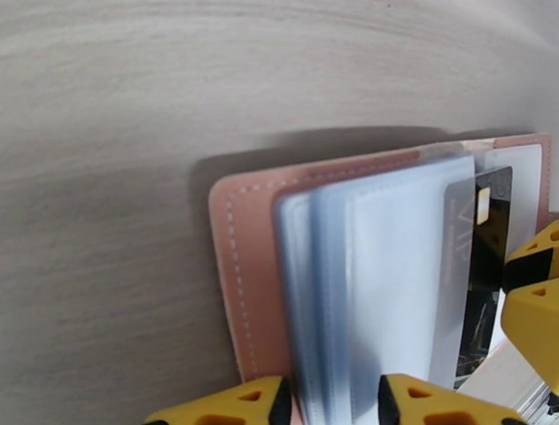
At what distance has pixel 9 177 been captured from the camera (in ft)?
0.19

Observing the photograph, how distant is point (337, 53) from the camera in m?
0.09

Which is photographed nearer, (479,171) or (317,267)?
(317,267)

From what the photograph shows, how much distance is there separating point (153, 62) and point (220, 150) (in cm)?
2.4

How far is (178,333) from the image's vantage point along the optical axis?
0.263 ft

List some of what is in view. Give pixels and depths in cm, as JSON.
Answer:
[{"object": "black card", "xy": [480, 254], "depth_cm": 11.2}, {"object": "card holder", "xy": [238, 282], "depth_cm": 7.9}]

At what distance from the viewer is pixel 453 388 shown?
11.9 centimetres

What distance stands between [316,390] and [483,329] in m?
0.08

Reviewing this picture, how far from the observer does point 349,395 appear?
0.295 feet

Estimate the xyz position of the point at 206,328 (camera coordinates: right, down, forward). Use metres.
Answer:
(-0.017, 0.027, 0.083)

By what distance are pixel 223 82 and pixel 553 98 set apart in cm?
17.6

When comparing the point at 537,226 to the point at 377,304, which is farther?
the point at 537,226

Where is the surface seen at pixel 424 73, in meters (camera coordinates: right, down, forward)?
(0.044, -0.043, 0.102)

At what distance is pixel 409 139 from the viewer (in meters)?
0.10

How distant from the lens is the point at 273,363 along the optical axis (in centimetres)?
8.5

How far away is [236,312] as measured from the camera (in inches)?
3.15

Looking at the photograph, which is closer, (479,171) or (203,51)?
(203,51)

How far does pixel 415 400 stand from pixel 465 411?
1.2 centimetres
